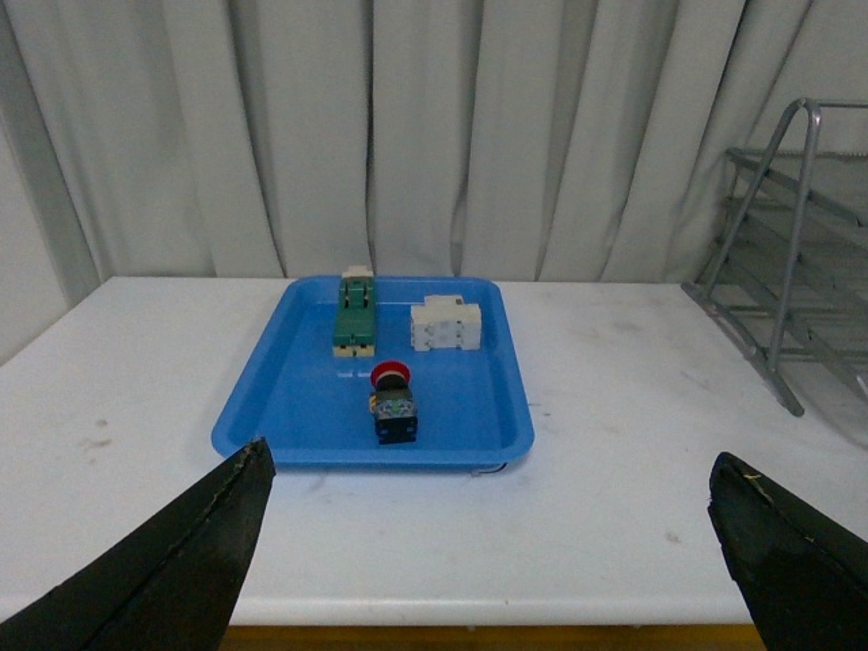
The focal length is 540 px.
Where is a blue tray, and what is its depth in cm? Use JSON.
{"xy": [293, 406], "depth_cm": 51.7}
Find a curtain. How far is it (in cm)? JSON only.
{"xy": [326, 134], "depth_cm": 61.7}
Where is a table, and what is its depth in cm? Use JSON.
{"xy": [639, 406], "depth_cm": 52.5}
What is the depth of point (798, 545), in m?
0.077
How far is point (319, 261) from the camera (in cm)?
71.3
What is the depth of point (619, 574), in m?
0.370
